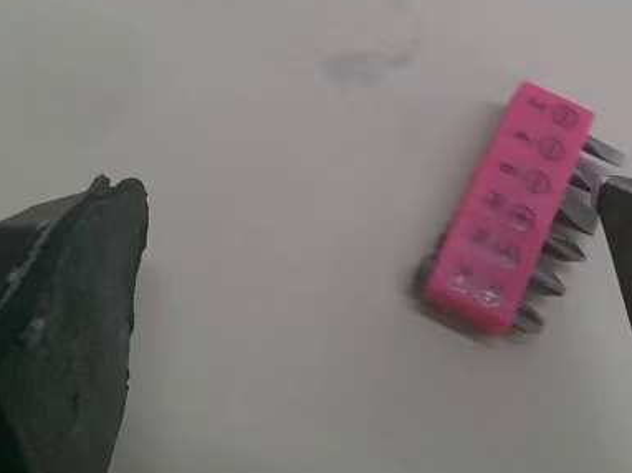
What does the pink perforated screwdriver handle at [477, 280] measure across?
About 0.016 m.

distance camera the pink perforated screwdriver handle at [477, 280]
About 0.111 m.

